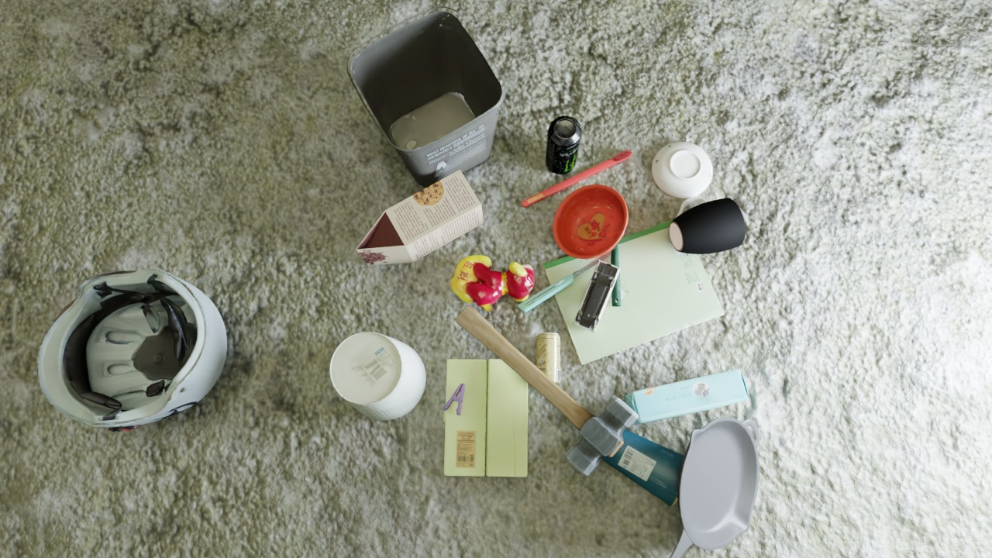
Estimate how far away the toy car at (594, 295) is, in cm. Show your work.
Edge pixels: (610, 263), (584, 327)
Actual size ≈ 11.1 cm
Size in pixels = √((610 − 584)² + (327 − 263)²) = 69 px
Focal length ≈ 710 px
Distance from the camera = focal length × actual size / size in pixels = 710 × 11.1 / 69 = 114.2 cm
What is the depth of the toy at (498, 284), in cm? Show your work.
Edge pixels: (451, 278), (530, 294)
Actual size ≈ 13.1 cm
Size in pixels = √((530 − 451)² + (294 − 278)²) = 81 px
Distance from the camera = focal length × actual size / size in pixels = 710 × 13.1 / 81 = 114.8 cm
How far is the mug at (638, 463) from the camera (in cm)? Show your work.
Edge pixels: (605, 457), (675, 504)
Actual size ≈ 12.8 cm
Size in pixels = √((675 − 605)² + (504 − 457)²) = 84 px
Distance from the camera = focal length × actual size / size in pixels = 710 × 12.8 / 84 = 108.2 cm
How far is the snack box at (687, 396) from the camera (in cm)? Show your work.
Edge pixels: (630, 406), (745, 382)
Actual size ≈ 18.2 cm
Size in pixels = √((745 − 630)² + (406 − 382)²) = 117 px
Distance from the camera = focal length × actual size / size in pixels = 710 × 18.2 / 117 = 110.4 cm
